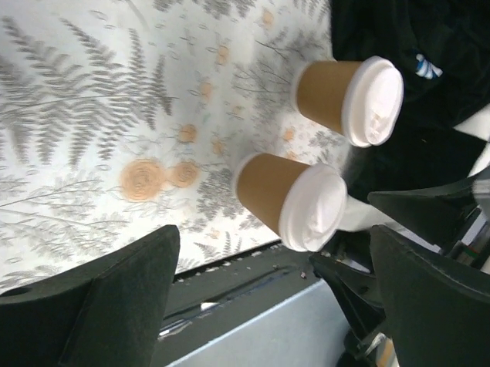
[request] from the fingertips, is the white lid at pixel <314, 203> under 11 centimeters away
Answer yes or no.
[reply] no
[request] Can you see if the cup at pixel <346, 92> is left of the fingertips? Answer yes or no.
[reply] no
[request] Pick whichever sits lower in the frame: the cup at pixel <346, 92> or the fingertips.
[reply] The fingertips are lower in the frame.
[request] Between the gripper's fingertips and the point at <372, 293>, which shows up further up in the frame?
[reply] The gripper's fingertips are further up in the frame.
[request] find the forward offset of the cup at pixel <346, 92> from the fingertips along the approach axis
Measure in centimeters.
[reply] In the gripper's forward direction, the gap from the tips to the cup at pixel <346, 92> measures 18.6 centimeters.
